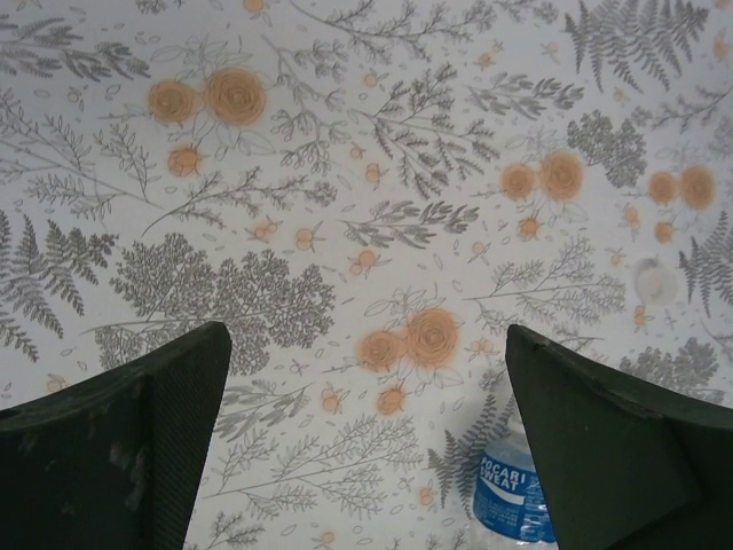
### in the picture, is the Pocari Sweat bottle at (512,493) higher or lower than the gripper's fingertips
The Pocari Sweat bottle at (512,493) is lower in the picture.

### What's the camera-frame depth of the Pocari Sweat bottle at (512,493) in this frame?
In this image, the depth of the Pocari Sweat bottle at (512,493) is roughly 302 millimeters.

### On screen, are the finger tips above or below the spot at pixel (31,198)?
The finger tips appear below the spot at pixel (31,198) in the image.

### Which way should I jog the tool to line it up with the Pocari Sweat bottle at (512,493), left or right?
Aligning the TCP with the Pocari Sweat bottle at (512,493) requires a shift to the right.

